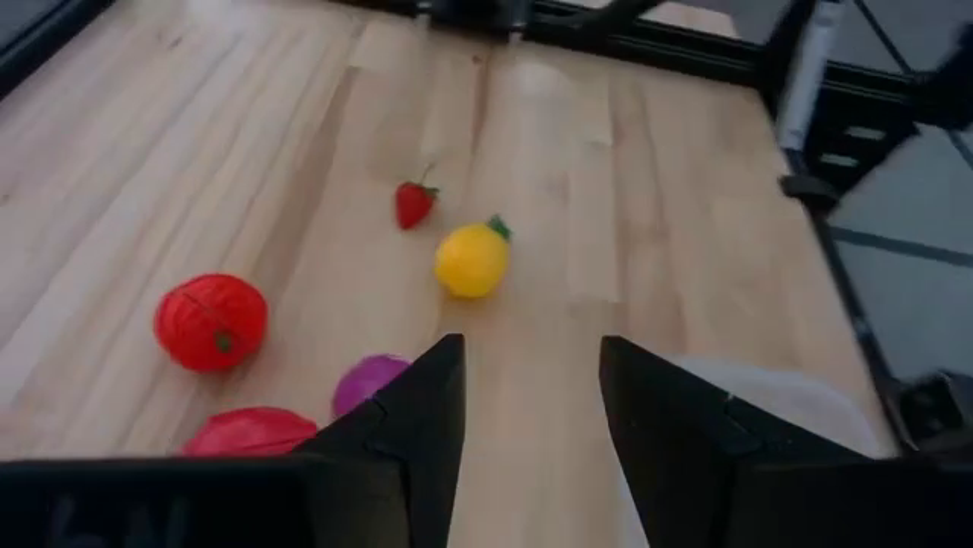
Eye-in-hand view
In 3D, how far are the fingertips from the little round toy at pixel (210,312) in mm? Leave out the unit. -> 232
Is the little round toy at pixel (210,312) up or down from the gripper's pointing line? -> down
